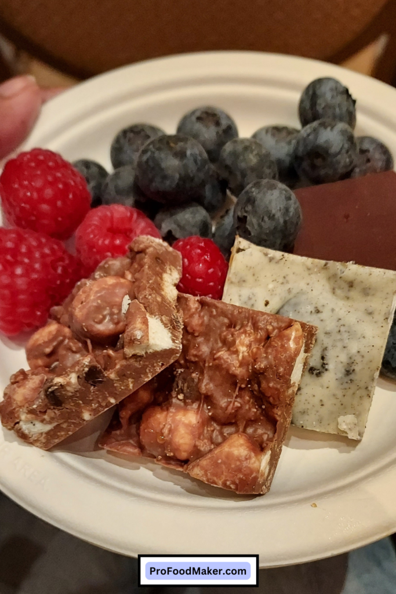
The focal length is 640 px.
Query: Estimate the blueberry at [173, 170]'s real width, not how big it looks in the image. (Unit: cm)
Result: The width of the blueberry at [173, 170] is 1.8 cm.
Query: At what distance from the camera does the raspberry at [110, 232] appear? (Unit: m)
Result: The estimated depth of the raspberry at [110, 232] from the camera is 0.154 m.
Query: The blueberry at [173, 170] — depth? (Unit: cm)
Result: Measured from the camera, the blueberry at [173, 170] is 15.4 cm away.
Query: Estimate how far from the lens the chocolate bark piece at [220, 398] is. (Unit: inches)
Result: The chocolate bark piece at [220, 398] is at a depth of 5.2 in.
